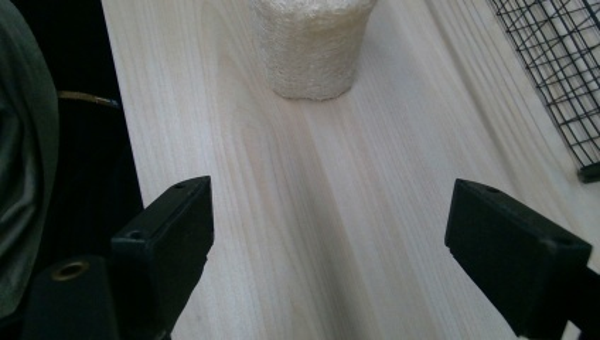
I need to know: is the spot at (228, 123) over 41cm from the camera? no
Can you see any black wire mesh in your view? Yes, there is some black wire mesh at the upper right.
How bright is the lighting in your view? The lighting is rather dim and soft, with the left side of the view falling into deep shadow.
The spot at (235, 214) — depth? about 17.6cm
Estimate depth: the spot at (92, 221). about 27.1cm
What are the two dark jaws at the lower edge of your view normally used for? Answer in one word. Gripping
Need depth of the spot at (314, 43) from the camera. about 13.7cm
